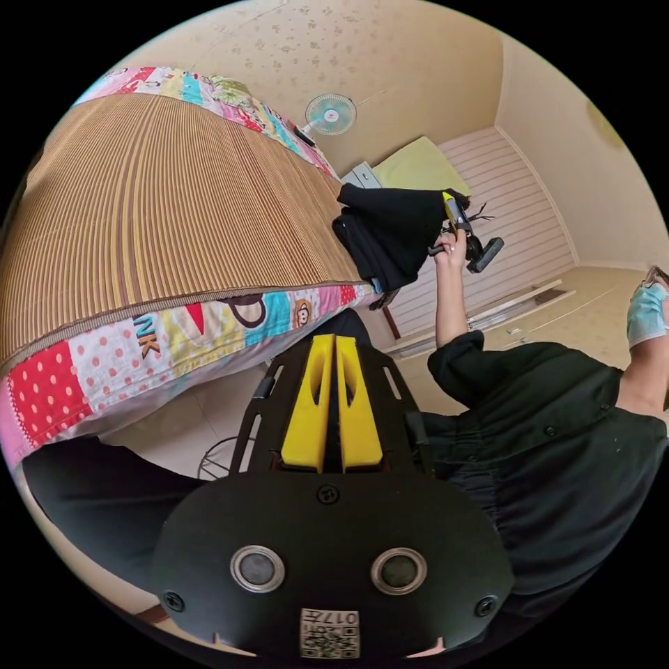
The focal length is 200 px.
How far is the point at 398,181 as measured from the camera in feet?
6.98

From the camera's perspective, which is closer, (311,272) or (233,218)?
(233,218)

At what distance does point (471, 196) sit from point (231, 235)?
10.705 ft

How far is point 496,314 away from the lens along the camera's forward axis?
1.71 m

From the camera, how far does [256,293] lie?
35.6 cm

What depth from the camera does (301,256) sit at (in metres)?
0.53

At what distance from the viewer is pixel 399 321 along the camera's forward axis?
3.35 m

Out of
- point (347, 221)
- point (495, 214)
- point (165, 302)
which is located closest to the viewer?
point (165, 302)

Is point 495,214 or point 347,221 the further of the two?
point 495,214

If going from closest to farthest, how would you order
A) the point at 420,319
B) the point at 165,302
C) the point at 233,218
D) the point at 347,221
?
the point at 165,302
the point at 233,218
the point at 347,221
the point at 420,319

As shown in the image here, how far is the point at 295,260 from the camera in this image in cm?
50.2

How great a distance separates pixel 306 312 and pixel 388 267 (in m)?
0.53

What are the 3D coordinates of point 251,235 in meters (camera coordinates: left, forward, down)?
(0.199, 0.395, -0.244)

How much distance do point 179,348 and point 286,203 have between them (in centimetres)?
60.3

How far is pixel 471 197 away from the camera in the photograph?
1967 mm

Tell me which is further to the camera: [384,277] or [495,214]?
[495,214]

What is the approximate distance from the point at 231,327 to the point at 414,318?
10.772 ft

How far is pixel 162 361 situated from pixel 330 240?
0.74 metres

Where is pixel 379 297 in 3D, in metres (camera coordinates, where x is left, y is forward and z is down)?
(-0.249, 1.138, -0.259)

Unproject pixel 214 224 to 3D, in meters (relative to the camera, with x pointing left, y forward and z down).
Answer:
(0.248, 0.309, -0.235)

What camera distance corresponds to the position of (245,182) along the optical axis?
43.6cm

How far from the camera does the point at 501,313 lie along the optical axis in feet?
5.49

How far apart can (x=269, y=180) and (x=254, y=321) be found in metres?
0.57
